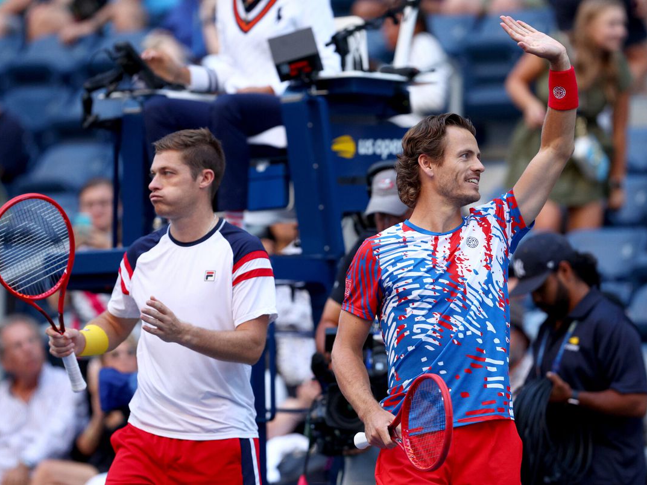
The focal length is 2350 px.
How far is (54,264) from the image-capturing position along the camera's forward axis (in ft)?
28.8

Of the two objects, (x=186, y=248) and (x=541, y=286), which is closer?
(x=186, y=248)

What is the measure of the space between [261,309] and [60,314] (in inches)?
27.6

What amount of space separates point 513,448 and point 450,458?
262 mm

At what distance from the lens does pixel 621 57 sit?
1718 centimetres

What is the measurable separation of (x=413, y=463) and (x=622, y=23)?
10304 millimetres

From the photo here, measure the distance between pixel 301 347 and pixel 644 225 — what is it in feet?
14.7

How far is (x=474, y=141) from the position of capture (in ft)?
24.8

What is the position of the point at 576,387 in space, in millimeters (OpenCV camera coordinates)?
(1123, 641, 10444)

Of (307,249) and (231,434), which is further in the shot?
(307,249)

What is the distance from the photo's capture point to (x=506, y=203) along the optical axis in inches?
304

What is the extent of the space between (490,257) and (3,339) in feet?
28.2

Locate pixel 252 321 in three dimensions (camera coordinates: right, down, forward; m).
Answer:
(-0.25, 0.27, 8.17)

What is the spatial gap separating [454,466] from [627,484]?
128 inches

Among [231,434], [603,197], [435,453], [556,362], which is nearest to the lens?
[435,453]

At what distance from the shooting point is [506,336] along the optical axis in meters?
7.41

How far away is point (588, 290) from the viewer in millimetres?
10781

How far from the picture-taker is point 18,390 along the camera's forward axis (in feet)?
50.5

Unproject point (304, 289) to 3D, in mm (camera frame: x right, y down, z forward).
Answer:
(-91, 228, 11437)

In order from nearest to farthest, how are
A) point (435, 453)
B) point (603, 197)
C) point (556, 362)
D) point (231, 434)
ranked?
point (435, 453)
point (231, 434)
point (556, 362)
point (603, 197)

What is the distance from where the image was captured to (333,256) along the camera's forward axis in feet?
35.2

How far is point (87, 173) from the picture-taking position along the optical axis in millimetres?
22690

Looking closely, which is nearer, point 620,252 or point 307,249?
point 307,249
